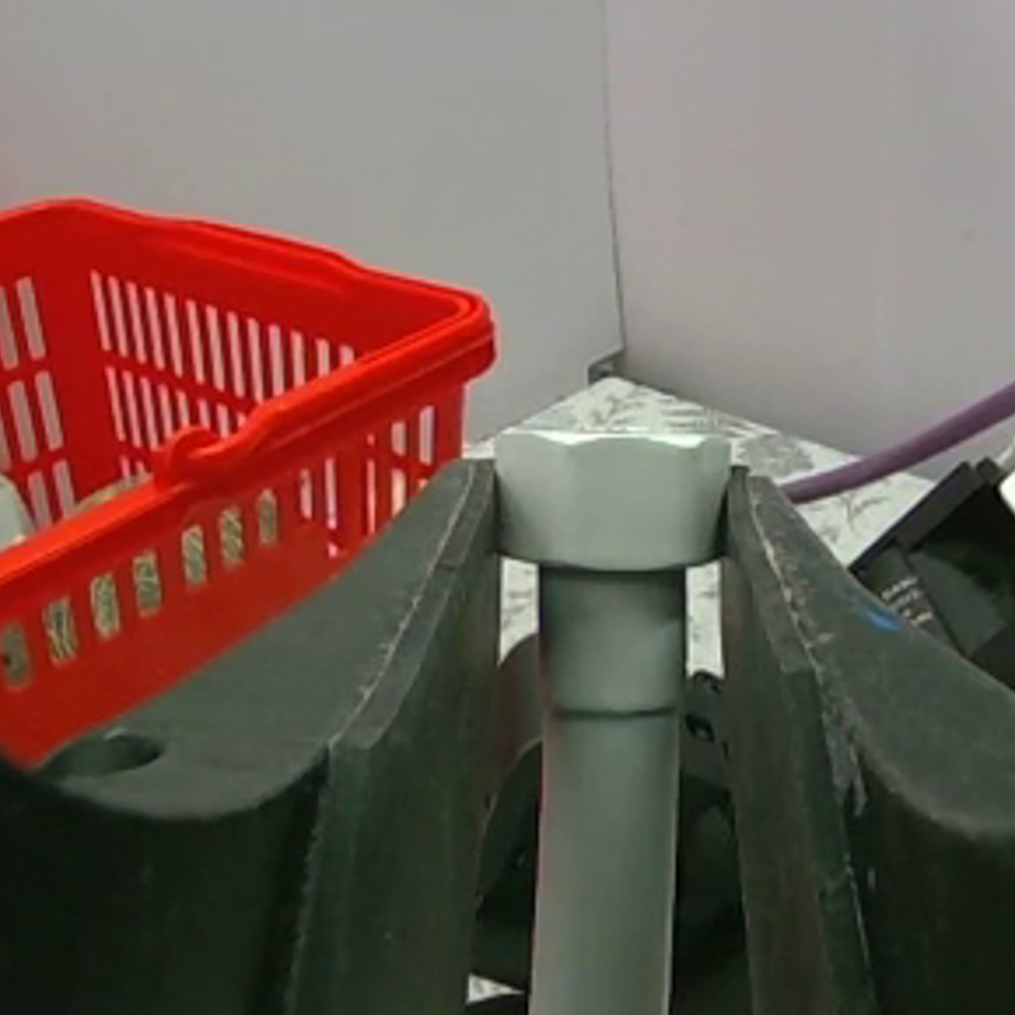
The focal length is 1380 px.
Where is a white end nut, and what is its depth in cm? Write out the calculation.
Position in the image: (593, 498)
Edge pixels: (500, 500), (717, 505)
Size in pixels = √((717 − 500)² + (505 − 500)²) = 217 px
Actual size ≈ 2.2 cm
Depth = focal length × actual size ÷ size in pixels = 1380 × 2.2 ÷ 217 = 14.0 cm
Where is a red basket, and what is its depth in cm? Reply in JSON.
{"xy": [85, 348], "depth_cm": 70.6}
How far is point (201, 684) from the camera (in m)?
0.09
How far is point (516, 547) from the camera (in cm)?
13.8
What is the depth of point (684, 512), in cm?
13.5
